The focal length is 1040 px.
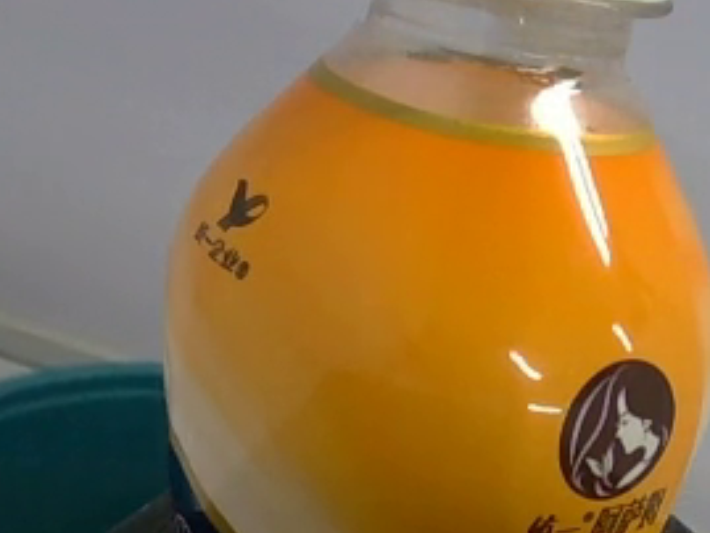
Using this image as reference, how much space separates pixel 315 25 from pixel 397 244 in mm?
477

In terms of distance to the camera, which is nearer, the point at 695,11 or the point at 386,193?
the point at 386,193

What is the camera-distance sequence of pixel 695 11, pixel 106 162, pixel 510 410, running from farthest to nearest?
pixel 106 162 → pixel 695 11 → pixel 510 410

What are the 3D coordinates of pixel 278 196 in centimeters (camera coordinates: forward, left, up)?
(9.5, 0.7, 0.6)

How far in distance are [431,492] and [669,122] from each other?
1.604 feet

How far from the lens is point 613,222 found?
93 millimetres

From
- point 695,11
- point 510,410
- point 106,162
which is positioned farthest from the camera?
point 106,162

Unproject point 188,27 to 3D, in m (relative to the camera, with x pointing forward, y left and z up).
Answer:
(0.566, 0.085, 0.123)

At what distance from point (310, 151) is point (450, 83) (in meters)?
0.01

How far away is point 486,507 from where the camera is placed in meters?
0.09

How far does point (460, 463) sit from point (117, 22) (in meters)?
0.52

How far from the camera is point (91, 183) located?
0.65 meters

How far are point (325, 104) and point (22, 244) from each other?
2.052 ft

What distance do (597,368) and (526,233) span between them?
0.01 m

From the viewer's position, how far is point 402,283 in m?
0.09

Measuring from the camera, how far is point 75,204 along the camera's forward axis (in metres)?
0.66

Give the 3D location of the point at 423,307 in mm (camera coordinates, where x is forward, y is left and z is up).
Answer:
(87, -6, -4)

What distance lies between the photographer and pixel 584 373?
88 mm

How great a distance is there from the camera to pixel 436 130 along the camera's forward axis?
3.64 inches

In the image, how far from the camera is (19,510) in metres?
0.37

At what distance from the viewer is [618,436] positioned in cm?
9.0

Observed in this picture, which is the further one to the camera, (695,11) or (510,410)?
(695,11)

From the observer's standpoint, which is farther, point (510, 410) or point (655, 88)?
point (655, 88)
